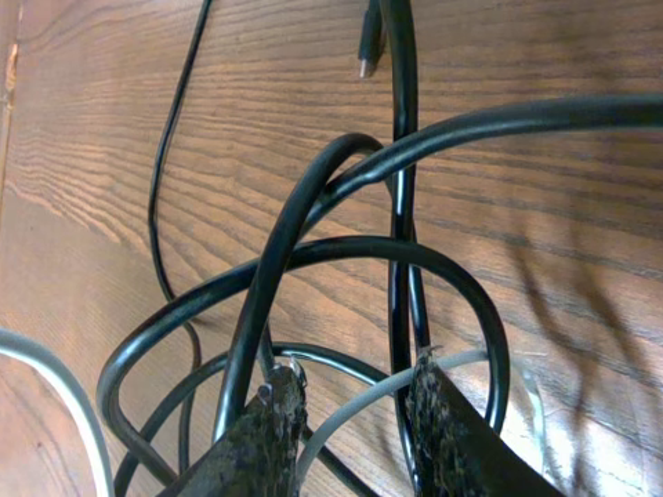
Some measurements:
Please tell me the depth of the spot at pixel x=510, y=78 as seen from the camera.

approximately 16cm

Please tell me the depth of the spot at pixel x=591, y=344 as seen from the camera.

approximately 14cm

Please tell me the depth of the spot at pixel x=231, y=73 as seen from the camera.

approximately 28cm

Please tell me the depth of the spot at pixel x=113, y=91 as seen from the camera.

approximately 41cm

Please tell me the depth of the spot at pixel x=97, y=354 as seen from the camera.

approximately 41cm

